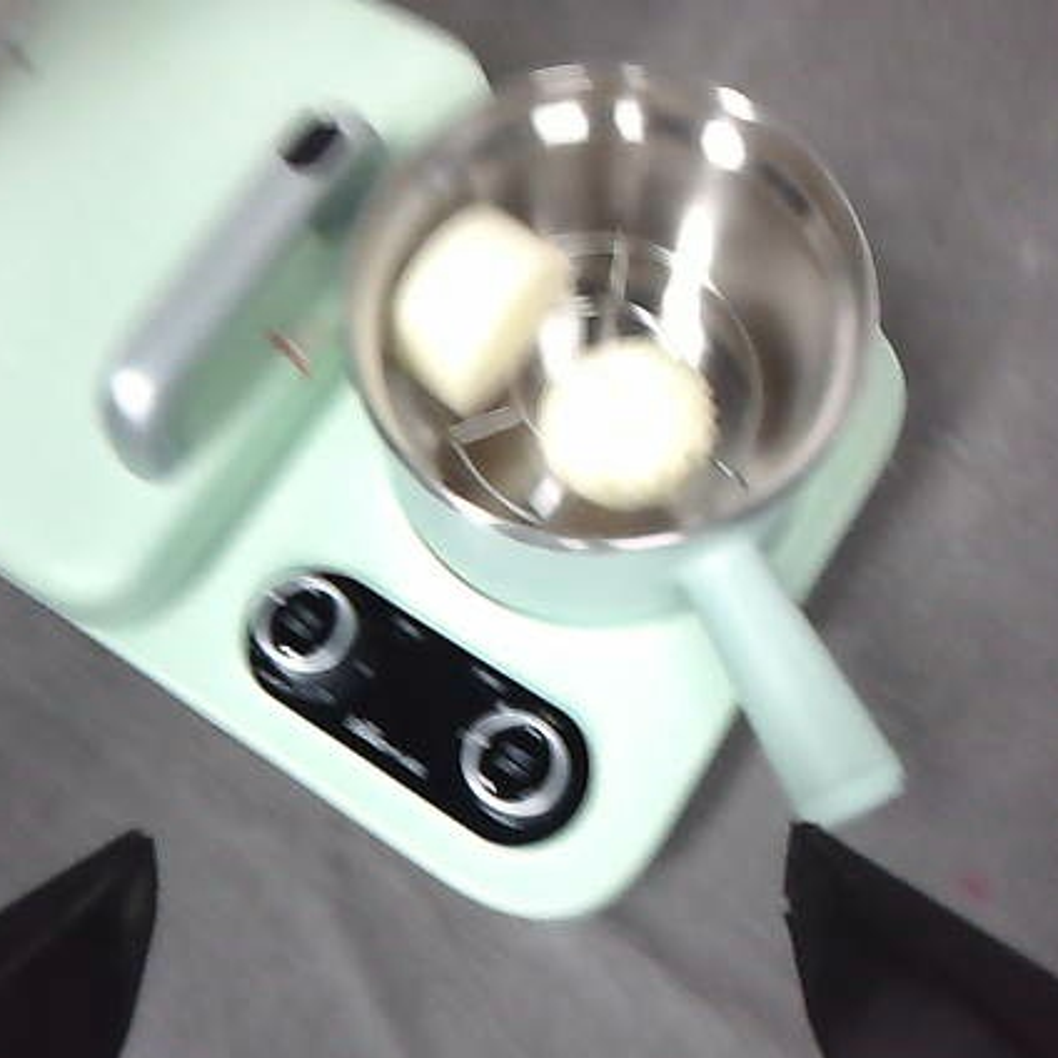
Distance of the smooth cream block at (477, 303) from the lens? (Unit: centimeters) Approximately 34.9 centimeters
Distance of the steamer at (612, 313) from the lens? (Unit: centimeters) Approximately 38.2 centimeters
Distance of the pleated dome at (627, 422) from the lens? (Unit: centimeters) Approximately 34.1 centimeters
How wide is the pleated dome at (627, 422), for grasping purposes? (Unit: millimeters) Approximately 58 millimeters
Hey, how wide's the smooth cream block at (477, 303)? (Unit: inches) Approximately 1.9 inches
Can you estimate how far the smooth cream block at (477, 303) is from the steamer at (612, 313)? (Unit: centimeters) Approximately 5.7 centimeters
